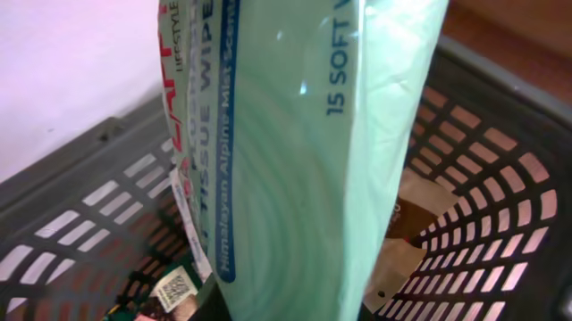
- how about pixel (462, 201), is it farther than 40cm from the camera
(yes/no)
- No
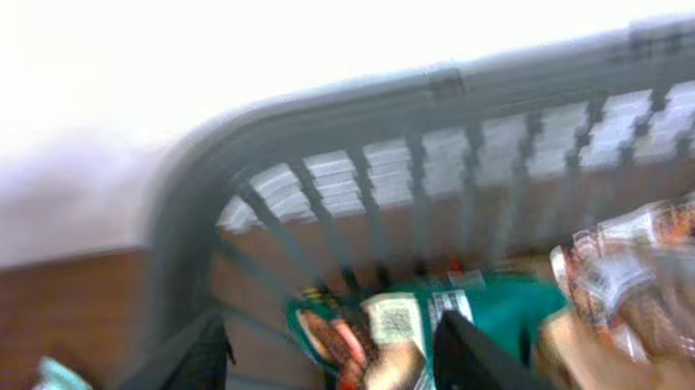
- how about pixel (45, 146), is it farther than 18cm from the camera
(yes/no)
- Yes
